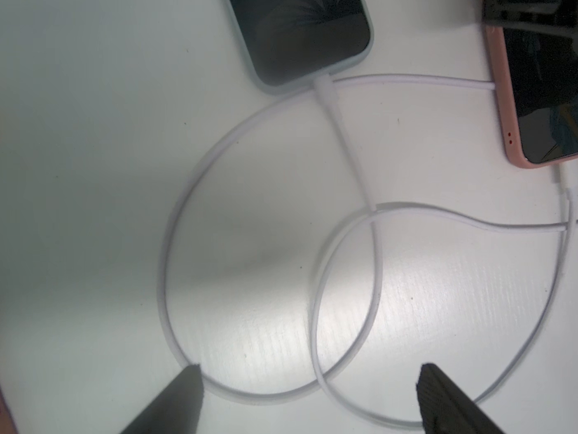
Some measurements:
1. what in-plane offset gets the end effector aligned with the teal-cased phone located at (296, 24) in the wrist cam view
7 mm left / 109 mm up
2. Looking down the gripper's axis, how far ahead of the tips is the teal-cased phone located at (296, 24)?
121 mm
